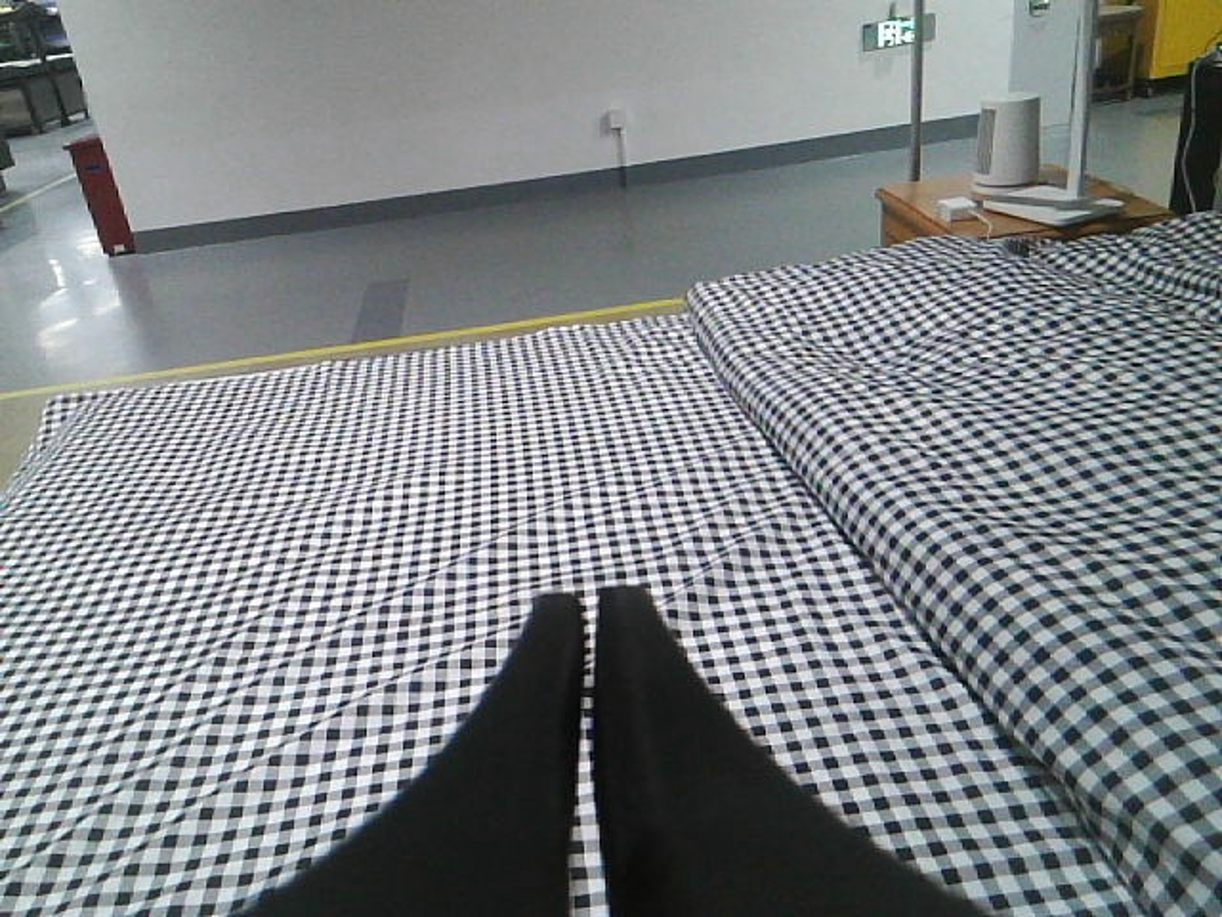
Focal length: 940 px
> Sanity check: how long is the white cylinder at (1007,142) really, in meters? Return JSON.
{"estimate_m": 0.18}
